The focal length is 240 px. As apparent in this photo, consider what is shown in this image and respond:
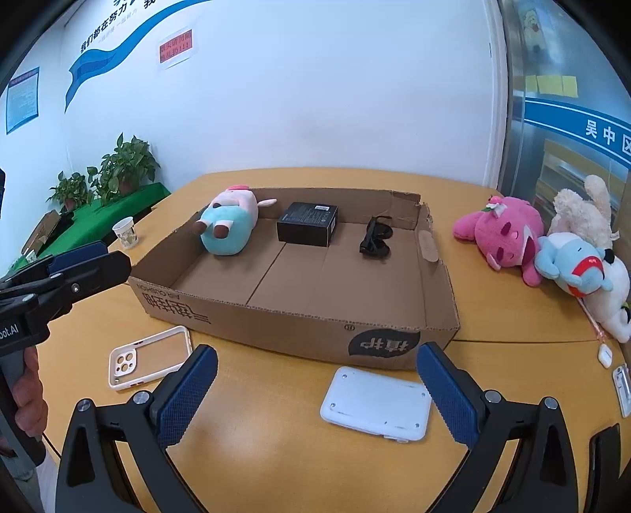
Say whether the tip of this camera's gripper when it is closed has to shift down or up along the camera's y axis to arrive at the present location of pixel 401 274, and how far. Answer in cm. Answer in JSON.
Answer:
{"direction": "up", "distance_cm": 3.5}

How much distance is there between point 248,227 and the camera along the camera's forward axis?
42.9 cm

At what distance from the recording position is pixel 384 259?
1.346 ft

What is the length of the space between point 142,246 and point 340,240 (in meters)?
0.51

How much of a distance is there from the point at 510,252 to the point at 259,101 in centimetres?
99.2

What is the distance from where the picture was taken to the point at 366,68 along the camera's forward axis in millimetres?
631

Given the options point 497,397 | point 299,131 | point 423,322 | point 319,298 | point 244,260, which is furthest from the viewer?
point 299,131

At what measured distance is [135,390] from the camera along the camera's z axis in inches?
9.01

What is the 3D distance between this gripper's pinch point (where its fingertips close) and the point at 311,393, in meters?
0.15

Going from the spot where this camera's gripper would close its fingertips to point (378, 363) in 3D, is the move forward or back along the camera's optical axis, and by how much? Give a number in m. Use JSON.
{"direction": "forward", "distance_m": 0.121}

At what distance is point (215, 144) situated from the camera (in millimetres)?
939

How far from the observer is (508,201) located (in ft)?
1.39

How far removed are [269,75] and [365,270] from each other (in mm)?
879

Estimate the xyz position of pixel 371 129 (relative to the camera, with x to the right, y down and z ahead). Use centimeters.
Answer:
(21.0, -54.7, 79.0)

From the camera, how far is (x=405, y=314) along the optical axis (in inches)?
12.39

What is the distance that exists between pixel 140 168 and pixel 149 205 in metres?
0.23

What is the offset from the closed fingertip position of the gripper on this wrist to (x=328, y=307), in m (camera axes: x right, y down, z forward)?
(0.016, 0.011, 0.204)

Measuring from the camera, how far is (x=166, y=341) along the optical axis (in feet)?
0.97

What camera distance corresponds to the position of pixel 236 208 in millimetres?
408

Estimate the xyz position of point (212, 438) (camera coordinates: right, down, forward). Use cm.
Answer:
(-11.1, 17.6, 19.7)

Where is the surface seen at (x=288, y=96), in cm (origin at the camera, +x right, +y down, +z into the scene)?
(-11.0, -69.3, 75.8)

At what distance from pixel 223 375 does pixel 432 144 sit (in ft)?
3.21

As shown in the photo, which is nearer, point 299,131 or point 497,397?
point 497,397

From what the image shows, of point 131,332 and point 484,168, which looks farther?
point 484,168

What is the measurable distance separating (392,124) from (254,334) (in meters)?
0.88

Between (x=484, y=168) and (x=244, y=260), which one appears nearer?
(x=244, y=260)

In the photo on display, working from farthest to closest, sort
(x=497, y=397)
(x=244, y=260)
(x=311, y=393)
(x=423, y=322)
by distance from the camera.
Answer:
(x=244, y=260) → (x=423, y=322) → (x=311, y=393) → (x=497, y=397)
